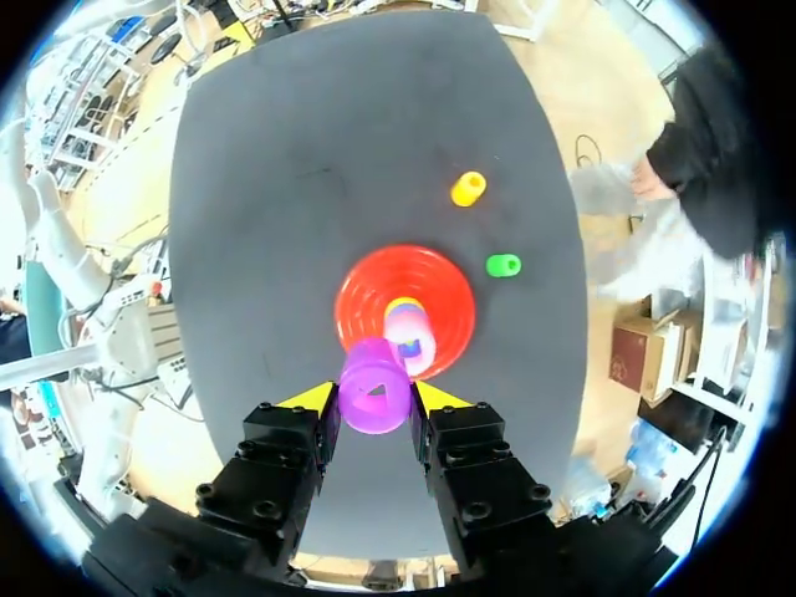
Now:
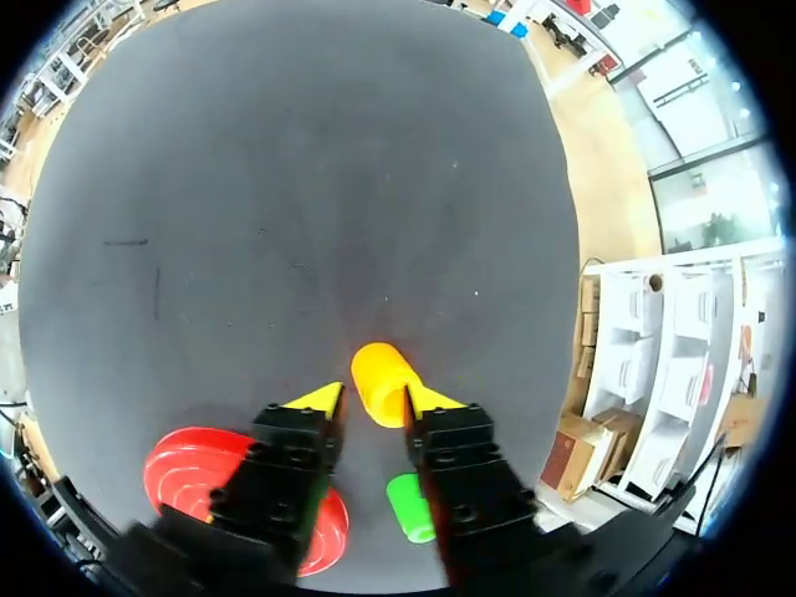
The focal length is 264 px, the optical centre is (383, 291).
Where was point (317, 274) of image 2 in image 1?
[429, 158]
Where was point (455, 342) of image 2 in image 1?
[496, 176]
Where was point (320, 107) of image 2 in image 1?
[402, 94]
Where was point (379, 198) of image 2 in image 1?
[445, 126]
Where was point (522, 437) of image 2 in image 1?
[555, 230]
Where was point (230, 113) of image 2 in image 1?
[357, 103]
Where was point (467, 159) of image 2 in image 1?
[476, 102]
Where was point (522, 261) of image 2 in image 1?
[517, 139]
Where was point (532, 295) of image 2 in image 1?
[528, 153]
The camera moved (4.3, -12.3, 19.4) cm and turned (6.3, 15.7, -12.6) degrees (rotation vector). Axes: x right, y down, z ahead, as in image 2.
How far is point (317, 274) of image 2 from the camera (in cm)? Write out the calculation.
Match in image 1: (429, 158)
Lens distortion: too large to triangulate
Depth ≈ 14.7 cm
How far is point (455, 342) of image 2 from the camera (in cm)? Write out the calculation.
Match in image 1: (496, 176)
Lens distortion: too large to triangulate
Depth ≈ 16.0 cm
